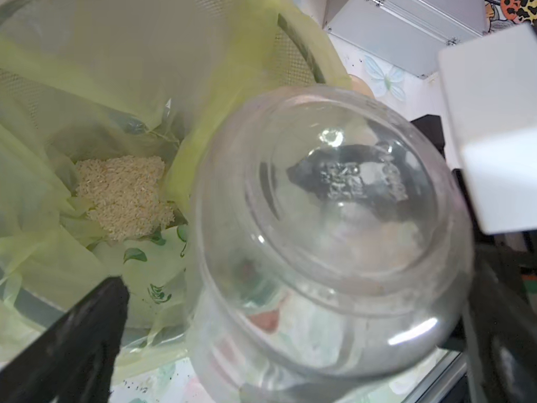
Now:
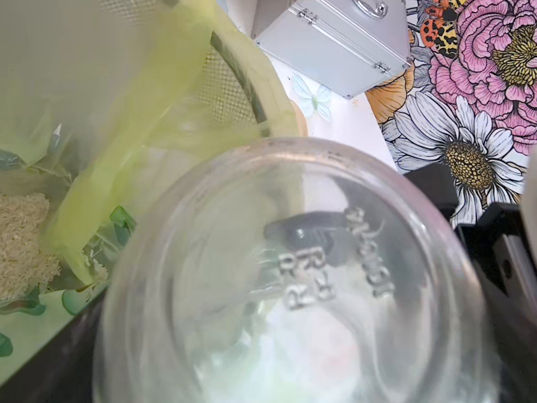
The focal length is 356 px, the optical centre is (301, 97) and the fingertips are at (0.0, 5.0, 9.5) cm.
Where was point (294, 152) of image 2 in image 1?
[336, 98]
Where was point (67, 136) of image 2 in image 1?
[175, 109]
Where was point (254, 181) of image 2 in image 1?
[307, 114]
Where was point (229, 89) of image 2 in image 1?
[295, 62]
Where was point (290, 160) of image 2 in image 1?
[333, 103]
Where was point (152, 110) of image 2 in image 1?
[235, 81]
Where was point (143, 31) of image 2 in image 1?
[226, 19]
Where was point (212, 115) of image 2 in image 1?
[282, 85]
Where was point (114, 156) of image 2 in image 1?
[209, 119]
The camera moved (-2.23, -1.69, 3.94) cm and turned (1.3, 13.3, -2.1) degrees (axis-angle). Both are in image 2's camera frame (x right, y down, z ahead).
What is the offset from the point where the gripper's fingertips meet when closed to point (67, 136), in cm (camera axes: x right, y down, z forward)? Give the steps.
Match in image 1: (175, 109)
Lens distortion: small
Without the rotation = (175, 109) rotated by (-1.3, -13.3, 2.1) degrees = (71, 112)
Shift in y = 112 − 136 = -24 px
Pixels from centre = 112 − 97 = 15 px
Depth = (focal length × move down − pixels from centre × move ahead) ÷ shift = (356 × (-1.69) − 15 × 3.94) ÷ (-24) = (-601.64 − 59.1) ÷ (-24) = -660.74 ÷ (-24) = 27.5 cm
Right of the camera ≈ -18.1 cm
Down from the camera ≈ 2.8 cm
Offset = (right, down, depth) − fingertips = (-18.1, 2.8, 27.5) − (0.0, 5.0, 9.5) = (-18.1, -2.2, 18.0) cm
Between the fingers? no
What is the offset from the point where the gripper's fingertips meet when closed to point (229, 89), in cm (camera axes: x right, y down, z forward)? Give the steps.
Match in image 1: (295, 62)
Lens distortion: small, but non-square pixels can throw off triangulation
Estimated depth ≈ 24.8 cm
Right of the camera = (x − centre x) × depth ÷ focal length = (229 − 301) × 24.8 ÷ 356 = -5.0 cm
Down from the camera = (y − centre y) × depth ÷ focal length = (89 − 97) × 24.8 ÷ 356 = -0.6 cm
Offset = (right, down, depth) − fingertips = (-5.0, -0.6, 24.8) − (0.0, 5.0, 9.5) = (-5.0, -5.6, 15.3) cm
Between the fingers? no
